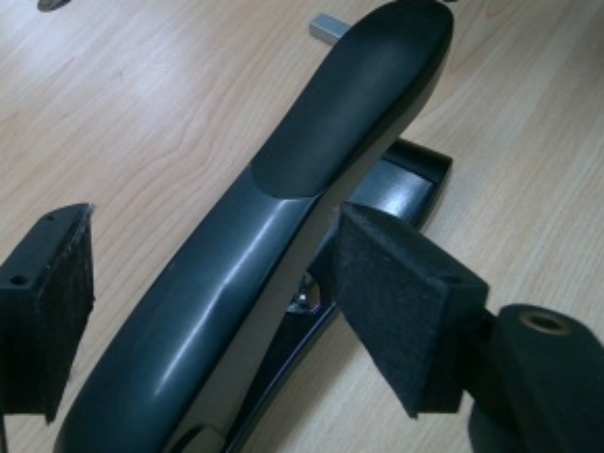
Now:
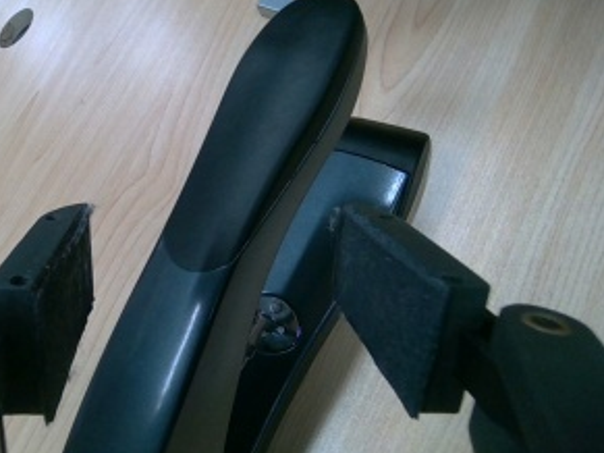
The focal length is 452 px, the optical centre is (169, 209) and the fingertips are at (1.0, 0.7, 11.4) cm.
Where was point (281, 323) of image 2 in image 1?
[304, 290]
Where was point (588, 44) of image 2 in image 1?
[592, 112]
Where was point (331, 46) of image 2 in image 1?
[427, 42]
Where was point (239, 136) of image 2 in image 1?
[336, 93]
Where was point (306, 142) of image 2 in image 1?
[392, 115]
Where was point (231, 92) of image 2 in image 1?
[329, 62]
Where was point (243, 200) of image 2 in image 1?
[335, 145]
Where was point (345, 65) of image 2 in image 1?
[434, 61]
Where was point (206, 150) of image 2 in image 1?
[303, 102]
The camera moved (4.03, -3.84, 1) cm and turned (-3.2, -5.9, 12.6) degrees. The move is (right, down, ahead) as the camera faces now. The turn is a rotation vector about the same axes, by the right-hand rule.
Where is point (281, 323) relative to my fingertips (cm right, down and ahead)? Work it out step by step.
Same point in image 1: (304, 290)
Lens distortion: small
With the camera's turn undone = (304, 290) rotated by (3.2, 5.9, -12.6) degrees = (367, 229)
Disparity in y = 229 − 323 = -94 px
Pixels from centre = 229 − 209 = 20 px
Depth = (focal length × move down − pixels from centre × move ahead) / disparity = (452 × (-3.84) − 20 × 1) / (-94) = (-1735.68 − 20) / (-94) = -1755.68 / (-94) = 18.7 cm
Right of the camera = (x − centre x) × depth / focal length = (281 − 169) × 18.7 / 452 = 4.6 cm
Down from the camera = (y − centre y) × depth / focal length = (323 − 209) × 18.7 / 452 = 4.7 cm
Offset = (right, down, depth) − fingertips = (4.6, 4.7, 18.7) − (1.0, 0.7, 11.4) = (3.6, 4.0, 7.3) cm
Would the fingertips close on that exact spot? no
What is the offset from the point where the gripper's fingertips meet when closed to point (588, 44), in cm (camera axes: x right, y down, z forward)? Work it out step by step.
Same point in image 1: (592, 112)
Lens distortion: small
With the camera's turn undone = (592, 112) rotated by (3.2, 5.9, -12.6) degrees = (659, -35)
Disparity in y = -35 − 44 = -79 px
Pixels from centre = -35 − 209 = -244 px
Depth = (focal length × move down − pixels from centre × move ahead) / disparity = (452 × (-3.84) − (-244) × 1) / (-79) = (-1735.68 − (-244)) / (-79) = -1491.68 / (-79) = 18.9 cm
Right of the camera ≈ 17.7 cm
Down from the camera ≈ -7.0 cm
Offset = (right, down, depth) − fingertips = (17.7, -7.0, 18.9) − (1.0, 0.7, 11.4) = (16.7, -7.7, 7.5) cm
Would the fingertips close on that exact spot? no
